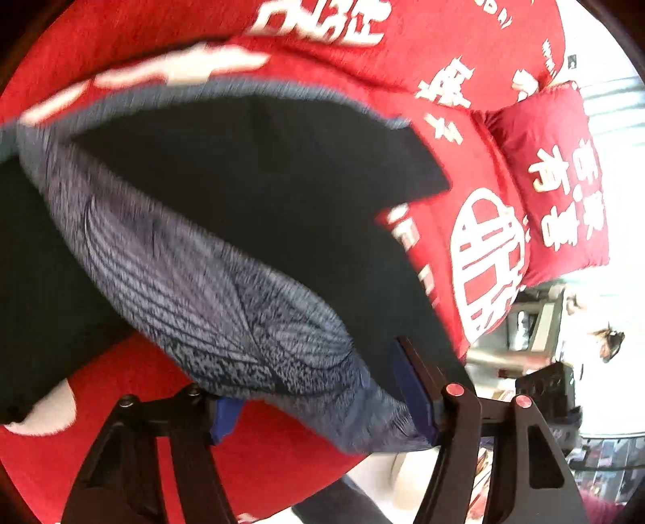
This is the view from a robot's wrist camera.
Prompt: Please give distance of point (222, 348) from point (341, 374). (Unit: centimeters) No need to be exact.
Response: 7 centimeters

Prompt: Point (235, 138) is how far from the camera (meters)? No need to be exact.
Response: 0.15 meters

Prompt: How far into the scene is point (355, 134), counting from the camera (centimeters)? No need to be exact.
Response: 22 centimeters

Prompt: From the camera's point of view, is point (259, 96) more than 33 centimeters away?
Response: no

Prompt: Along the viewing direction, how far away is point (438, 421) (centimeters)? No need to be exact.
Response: 7 centimeters

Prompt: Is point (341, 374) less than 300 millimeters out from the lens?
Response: yes

